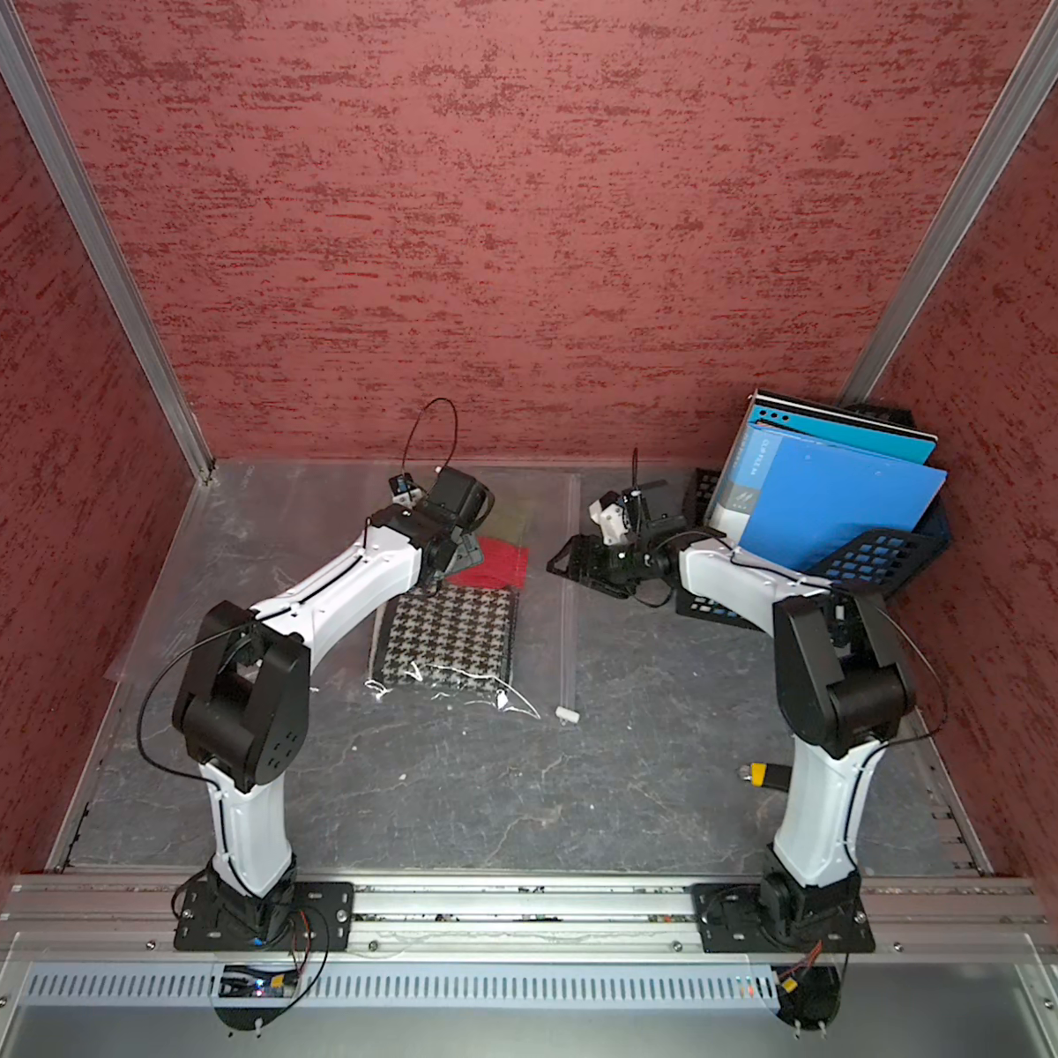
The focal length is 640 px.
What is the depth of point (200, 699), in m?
0.509
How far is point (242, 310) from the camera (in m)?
1.012
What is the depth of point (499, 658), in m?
0.923
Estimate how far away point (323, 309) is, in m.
1.004
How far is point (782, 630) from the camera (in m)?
0.554
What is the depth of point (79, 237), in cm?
88.9
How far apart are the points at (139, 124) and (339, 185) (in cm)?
25.5
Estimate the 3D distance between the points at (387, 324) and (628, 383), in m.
0.423
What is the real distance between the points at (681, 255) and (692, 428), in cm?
34.7
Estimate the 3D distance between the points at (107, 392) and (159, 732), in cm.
50.7
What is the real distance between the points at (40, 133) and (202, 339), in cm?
33.1
